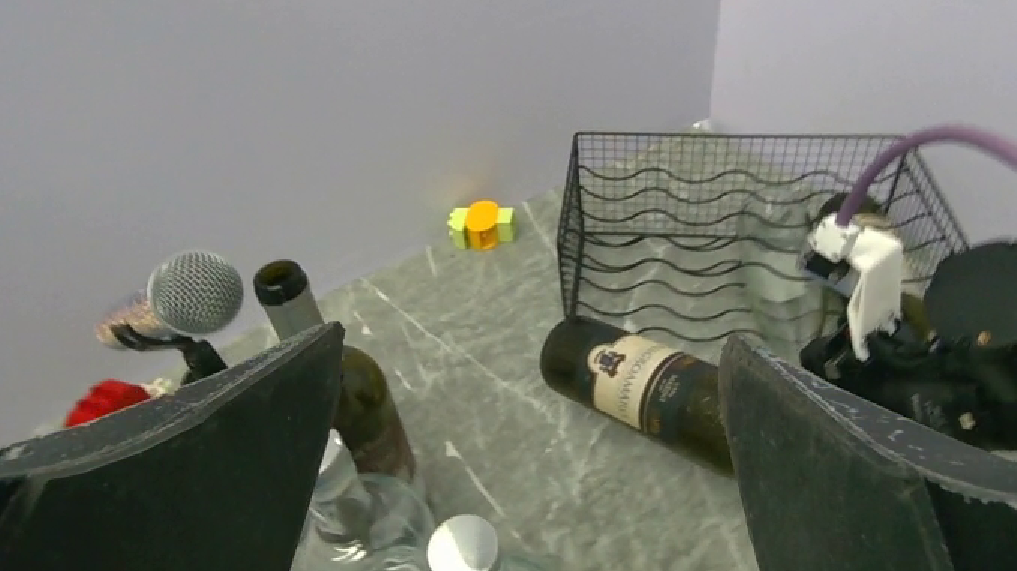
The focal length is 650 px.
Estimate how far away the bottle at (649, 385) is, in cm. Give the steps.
Actual size ≈ 6.6 cm
Edges: (630, 424), (668, 348)
Size in pixels = √((668 − 630)² + (424 − 348)²) = 85 px
Distance from the camera = focal length × actual size ÷ size in pixels = 650 × 6.6 ÷ 85 = 50.5 cm
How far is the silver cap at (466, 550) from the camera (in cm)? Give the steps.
Actual size ≈ 3.2 cm
Edges: (428, 550), (498, 550)
Size in pixels = 498 − 428 = 70 px
Distance from the camera = focal length × actual size ÷ size in pixels = 650 × 3.2 ÷ 70 = 29.7 cm
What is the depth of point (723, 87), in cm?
100.5
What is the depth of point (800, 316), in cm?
70.4
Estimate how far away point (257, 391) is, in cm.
10.7
